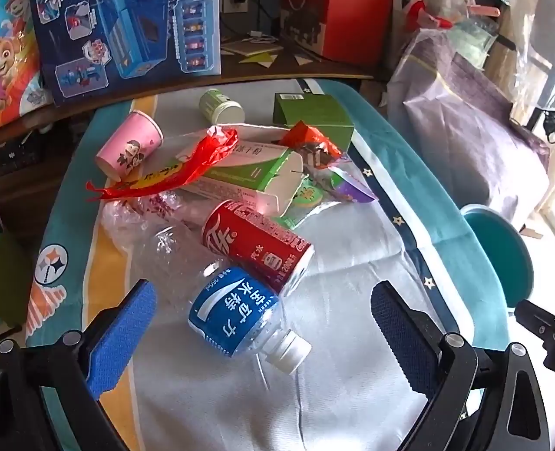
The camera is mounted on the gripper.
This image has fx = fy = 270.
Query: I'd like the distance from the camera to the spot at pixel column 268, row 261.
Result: 8.5 inches
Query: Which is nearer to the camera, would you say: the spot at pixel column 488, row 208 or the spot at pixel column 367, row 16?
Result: The spot at pixel column 488, row 208
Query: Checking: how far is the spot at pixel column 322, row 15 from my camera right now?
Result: 20.3 inches
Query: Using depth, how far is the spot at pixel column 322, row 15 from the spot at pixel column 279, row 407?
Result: 30.1 inches
